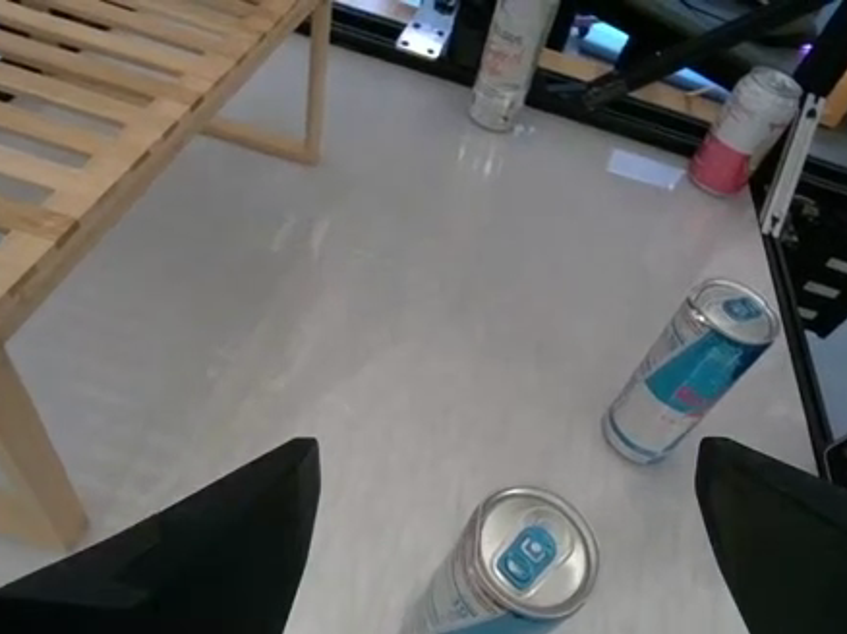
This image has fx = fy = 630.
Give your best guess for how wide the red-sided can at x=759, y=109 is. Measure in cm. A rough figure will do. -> 6
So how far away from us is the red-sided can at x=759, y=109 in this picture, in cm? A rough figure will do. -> 62
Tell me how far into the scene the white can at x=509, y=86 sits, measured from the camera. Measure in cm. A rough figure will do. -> 64
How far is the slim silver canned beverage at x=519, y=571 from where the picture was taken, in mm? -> 227
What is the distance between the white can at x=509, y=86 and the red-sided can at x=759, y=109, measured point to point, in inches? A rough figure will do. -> 10
